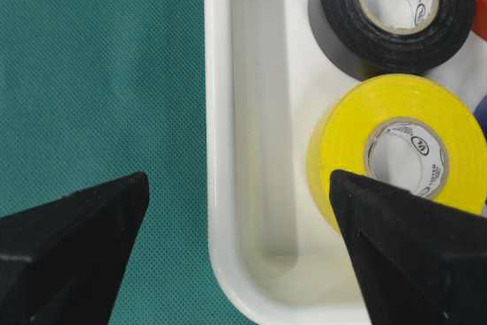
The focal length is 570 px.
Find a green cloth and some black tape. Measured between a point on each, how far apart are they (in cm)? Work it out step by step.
Green cloth: at (80, 38), depth ≈ 24.3 cm
Black tape: at (394, 53), depth ≈ 24.1 cm
Difference across the image ≈ 13.3 cm
Depth difference = 24.3 - 24.1 = 0.2 cm
Straight-line distance = √(difference across the image² + depth difference²) = √(13.3² + 0.2²) = 13.3 cm
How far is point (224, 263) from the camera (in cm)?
19.0
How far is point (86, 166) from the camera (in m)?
0.23
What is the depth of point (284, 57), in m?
0.25
